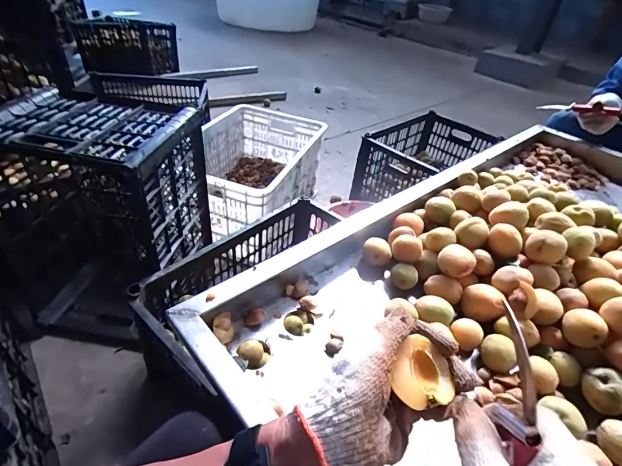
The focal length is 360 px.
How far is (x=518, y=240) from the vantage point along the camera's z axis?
0.485m

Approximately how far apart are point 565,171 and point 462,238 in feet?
1.686

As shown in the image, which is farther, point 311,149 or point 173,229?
point 311,149

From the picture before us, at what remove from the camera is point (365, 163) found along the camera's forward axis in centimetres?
136.6

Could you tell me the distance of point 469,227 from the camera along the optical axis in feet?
1.640

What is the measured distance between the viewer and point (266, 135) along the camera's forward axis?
1.513m

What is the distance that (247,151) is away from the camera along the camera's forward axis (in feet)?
5.099

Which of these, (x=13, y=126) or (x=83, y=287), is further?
(x=83, y=287)

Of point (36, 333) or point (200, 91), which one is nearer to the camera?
point (36, 333)

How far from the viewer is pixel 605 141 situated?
1.157m

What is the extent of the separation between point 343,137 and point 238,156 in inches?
28.67

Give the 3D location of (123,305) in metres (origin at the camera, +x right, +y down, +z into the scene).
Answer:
(-0.467, 0.181, 0.901)

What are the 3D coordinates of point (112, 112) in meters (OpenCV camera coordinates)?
(-0.415, -0.251, 0.756)

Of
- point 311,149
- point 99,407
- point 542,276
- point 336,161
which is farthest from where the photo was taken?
point 336,161

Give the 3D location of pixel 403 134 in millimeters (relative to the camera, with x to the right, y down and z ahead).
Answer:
(375, -400, 1464)

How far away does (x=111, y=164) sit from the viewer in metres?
0.552

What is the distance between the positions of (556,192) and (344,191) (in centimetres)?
98.0

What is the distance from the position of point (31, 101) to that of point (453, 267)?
0.871 meters

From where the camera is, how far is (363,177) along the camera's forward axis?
4.578 ft

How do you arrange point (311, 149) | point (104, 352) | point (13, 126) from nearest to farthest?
point (13, 126) → point (104, 352) → point (311, 149)

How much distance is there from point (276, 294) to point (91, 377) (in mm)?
571

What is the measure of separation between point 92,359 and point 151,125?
1.744ft

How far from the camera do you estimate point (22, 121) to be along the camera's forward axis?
27.39 inches
